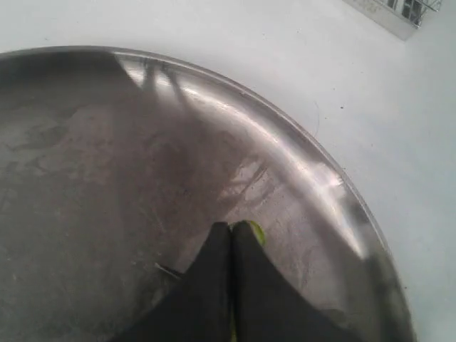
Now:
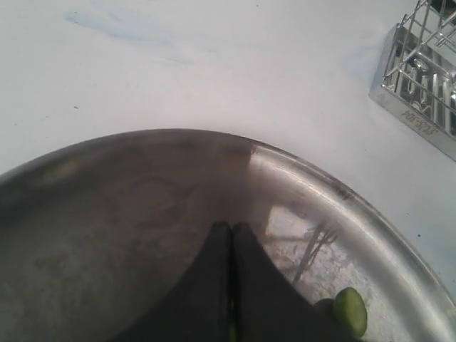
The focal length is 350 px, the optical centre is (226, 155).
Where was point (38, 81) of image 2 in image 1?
out of view
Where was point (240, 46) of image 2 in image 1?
out of view
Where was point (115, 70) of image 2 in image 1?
out of view
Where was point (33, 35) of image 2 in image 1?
out of view
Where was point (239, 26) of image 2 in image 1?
out of view
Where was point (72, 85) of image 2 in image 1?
out of view
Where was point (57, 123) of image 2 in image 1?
out of view
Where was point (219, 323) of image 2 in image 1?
on the gripper
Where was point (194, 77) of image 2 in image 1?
out of view
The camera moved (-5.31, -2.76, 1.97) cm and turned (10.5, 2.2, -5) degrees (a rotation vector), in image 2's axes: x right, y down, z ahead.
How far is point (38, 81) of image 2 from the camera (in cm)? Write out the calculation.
Same point in image 1: out of view, so can't triangulate
Depth ≈ 17.7 cm
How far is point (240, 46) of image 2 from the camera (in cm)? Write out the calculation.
Same point in image 1: out of view, so can't triangulate
Depth ≈ 26.0 cm
